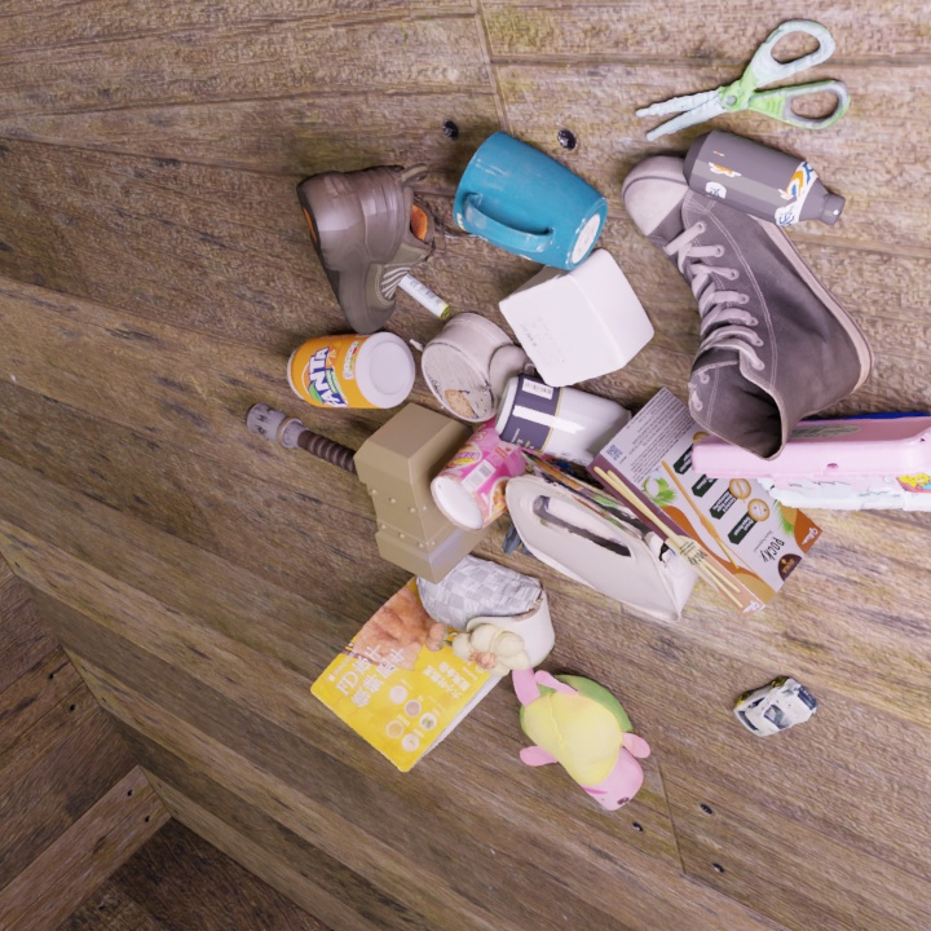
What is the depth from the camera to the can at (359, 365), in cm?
128.3
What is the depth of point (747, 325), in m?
0.818
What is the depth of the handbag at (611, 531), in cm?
111.0
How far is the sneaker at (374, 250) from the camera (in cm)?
108.2
